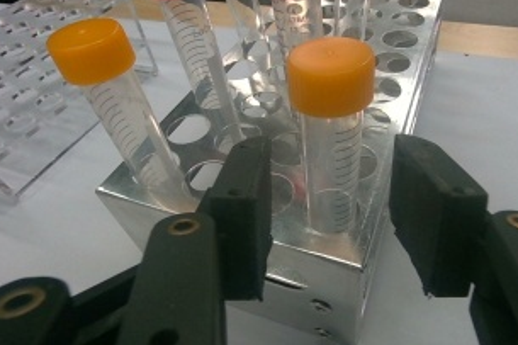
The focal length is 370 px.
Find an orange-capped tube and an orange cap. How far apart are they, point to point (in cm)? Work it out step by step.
Orange-capped tube: at (332, 62), depth ≈ 8.1 cm
Orange cap: at (89, 46), depth ≈ 9.9 cm
Gap across the image ≈ 6.5 cm
Depth gap = 9.9 − 8.1 = 1.8 cm
Straight-line distance = √(gap across the image² + depth gap²) = √(6.5² + 1.8²) = 6.7 cm
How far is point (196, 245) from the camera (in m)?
0.066
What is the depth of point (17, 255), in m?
0.207
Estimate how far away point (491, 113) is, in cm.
26.2
